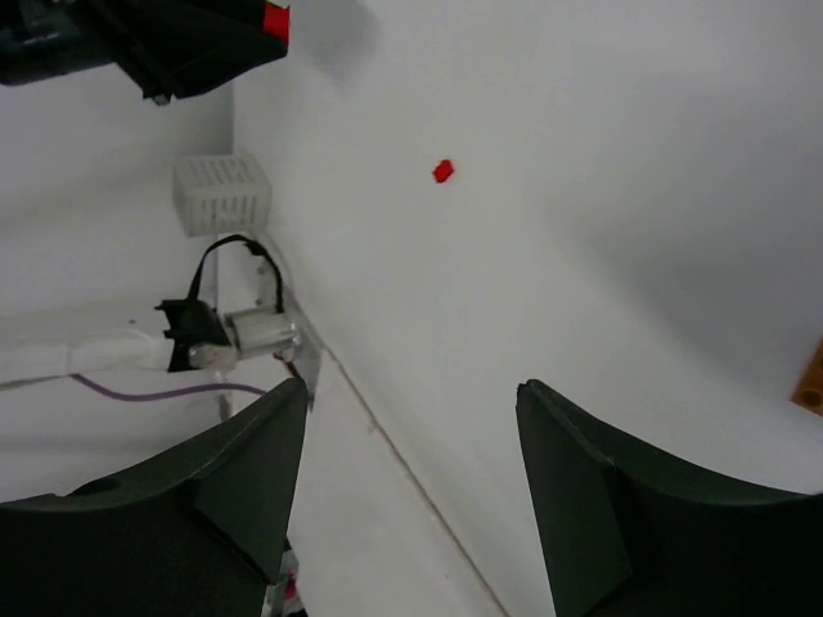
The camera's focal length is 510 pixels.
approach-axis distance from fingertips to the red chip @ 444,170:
9.7 inches
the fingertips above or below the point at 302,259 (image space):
below
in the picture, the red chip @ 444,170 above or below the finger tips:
above
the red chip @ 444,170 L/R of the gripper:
right
